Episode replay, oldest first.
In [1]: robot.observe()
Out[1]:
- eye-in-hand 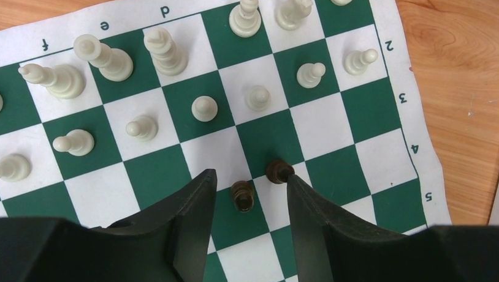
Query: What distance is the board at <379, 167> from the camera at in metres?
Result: 0.182m
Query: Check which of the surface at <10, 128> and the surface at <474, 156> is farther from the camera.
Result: the surface at <474, 156>
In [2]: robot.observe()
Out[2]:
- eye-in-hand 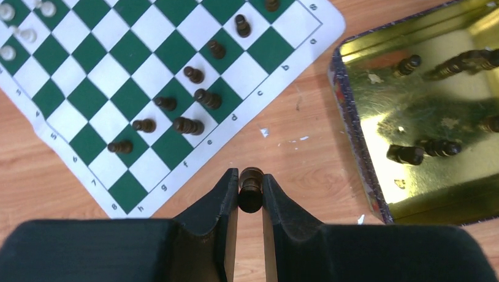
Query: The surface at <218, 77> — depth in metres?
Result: 0.284m
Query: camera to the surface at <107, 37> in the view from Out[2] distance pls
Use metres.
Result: 0.302m
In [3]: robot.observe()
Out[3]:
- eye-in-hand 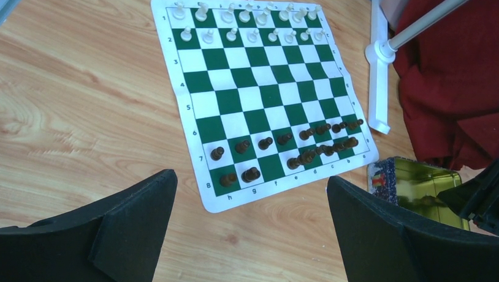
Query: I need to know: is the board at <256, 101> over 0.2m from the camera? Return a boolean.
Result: true
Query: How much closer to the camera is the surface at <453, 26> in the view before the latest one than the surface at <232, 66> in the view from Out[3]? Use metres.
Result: 0.171m
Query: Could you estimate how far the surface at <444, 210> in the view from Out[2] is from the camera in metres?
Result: 0.241m
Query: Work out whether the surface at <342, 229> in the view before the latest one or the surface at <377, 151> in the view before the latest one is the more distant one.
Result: the surface at <377, 151> in the view before the latest one
